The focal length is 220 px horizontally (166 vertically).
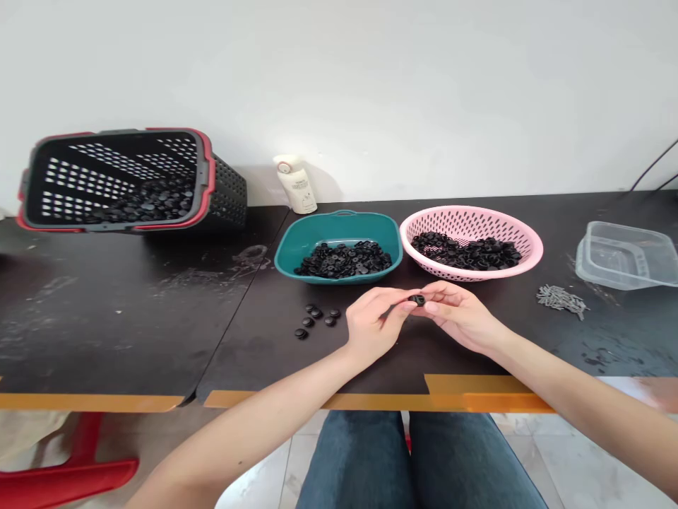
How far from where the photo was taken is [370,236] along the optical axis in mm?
480

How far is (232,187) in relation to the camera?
0.54 m

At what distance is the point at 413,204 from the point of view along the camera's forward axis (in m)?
0.63

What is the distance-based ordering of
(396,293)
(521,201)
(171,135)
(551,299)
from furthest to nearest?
(521,201)
(171,135)
(551,299)
(396,293)

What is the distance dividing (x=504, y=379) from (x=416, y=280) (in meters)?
0.27

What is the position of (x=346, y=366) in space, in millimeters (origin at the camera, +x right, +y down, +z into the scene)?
(9, 173, 260)

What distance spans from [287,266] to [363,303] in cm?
19.8

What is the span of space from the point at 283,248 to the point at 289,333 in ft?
0.61

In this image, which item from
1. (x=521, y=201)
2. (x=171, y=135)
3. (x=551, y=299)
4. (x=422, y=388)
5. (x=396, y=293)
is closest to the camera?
(x=396, y=293)

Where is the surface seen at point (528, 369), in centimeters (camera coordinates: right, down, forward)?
(21.0, 16.9, 22.5)

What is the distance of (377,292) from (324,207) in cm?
48.5

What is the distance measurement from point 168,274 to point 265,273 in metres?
0.22

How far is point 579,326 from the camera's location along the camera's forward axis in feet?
0.98

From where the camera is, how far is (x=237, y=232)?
1.987 ft

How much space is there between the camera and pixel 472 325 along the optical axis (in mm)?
233

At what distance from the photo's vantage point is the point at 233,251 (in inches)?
21.54

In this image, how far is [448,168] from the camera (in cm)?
55.5

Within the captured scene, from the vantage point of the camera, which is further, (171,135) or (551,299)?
(171,135)

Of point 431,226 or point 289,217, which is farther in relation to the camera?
point 289,217

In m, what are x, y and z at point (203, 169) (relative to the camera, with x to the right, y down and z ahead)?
(-0.239, -0.202, 0.430)

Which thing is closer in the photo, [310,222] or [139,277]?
[310,222]

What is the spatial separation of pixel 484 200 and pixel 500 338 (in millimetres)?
478

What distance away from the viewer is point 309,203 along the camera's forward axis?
60.6 centimetres
